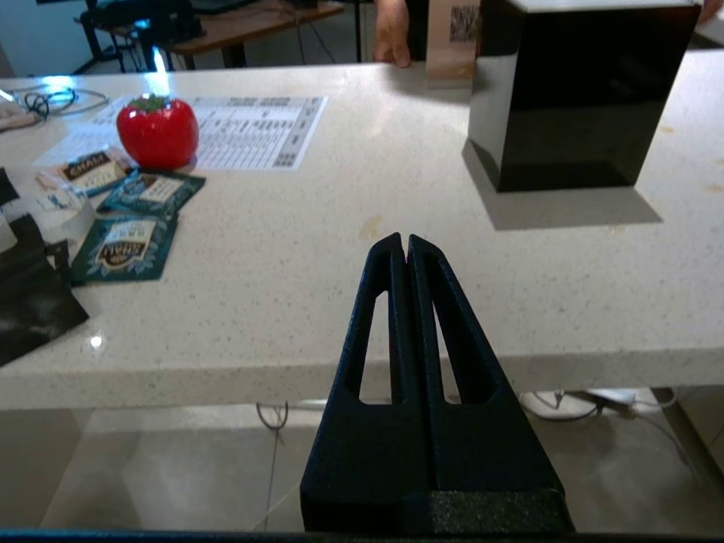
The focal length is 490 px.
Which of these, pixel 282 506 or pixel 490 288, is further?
pixel 282 506

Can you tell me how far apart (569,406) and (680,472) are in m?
0.263

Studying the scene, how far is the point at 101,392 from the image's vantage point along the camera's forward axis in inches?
12.79

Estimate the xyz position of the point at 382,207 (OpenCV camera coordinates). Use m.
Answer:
(0.019, -0.059, 0.447)

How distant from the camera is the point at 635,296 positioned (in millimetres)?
346

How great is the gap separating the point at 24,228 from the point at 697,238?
1.869 feet

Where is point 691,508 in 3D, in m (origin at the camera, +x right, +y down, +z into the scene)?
(0.701, 0.506, 1.033)

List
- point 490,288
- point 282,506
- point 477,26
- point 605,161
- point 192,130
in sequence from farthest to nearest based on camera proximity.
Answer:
point 282,506 > point 477,26 > point 192,130 > point 605,161 > point 490,288

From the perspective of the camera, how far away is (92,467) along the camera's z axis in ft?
3.867

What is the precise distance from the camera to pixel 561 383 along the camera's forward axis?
32.0 cm

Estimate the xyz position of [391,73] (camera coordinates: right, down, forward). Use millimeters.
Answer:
(44, -296, 738)

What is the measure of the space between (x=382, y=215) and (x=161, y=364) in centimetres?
22.1

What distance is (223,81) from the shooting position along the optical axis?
0.725 metres

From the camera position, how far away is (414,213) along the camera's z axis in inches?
17.27

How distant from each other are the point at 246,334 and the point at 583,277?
0.807ft

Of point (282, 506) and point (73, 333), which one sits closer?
point (73, 333)

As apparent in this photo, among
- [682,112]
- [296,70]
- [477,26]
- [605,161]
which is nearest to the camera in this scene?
[605,161]

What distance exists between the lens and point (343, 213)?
17.43 inches

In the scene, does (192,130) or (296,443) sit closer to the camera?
(192,130)

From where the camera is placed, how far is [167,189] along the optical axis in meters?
0.463

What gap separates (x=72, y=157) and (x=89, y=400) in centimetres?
33.4

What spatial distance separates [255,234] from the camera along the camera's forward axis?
0.421 meters

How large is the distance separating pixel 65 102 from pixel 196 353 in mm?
540
